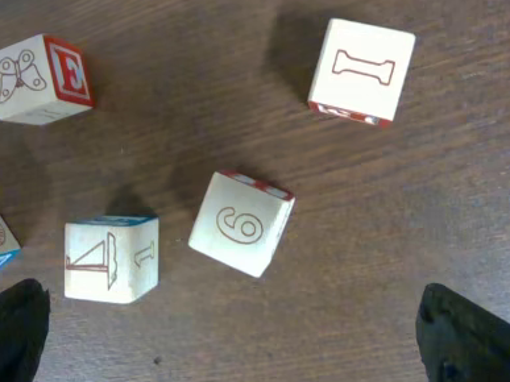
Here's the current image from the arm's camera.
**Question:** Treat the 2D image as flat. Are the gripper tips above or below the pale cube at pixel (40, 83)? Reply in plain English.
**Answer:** The gripper tips appear below the pale cube at pixel (40, 83) in the 2D image.

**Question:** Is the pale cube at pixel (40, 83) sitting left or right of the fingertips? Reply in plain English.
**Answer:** The pale cube at pixel (40, 83) is positioned to the gripper's left.

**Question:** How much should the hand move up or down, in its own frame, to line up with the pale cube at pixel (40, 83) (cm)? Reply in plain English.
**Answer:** In the end effector's frame, the vertical correction needed to align with the pale cube at pixel (40, 83) is 2.1 centimetres up.

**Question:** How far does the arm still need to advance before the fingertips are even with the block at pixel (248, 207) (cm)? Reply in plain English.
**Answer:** Along where the gripper points, the separation between its tips and the block at pixel (248, 207) is 6.2 centimetres.

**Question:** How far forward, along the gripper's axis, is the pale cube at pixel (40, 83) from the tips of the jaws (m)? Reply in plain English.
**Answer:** Only counting the approach direction, the pale cube at pixel (40, 83) is forward of the fingertip plane by 0.102 metres.

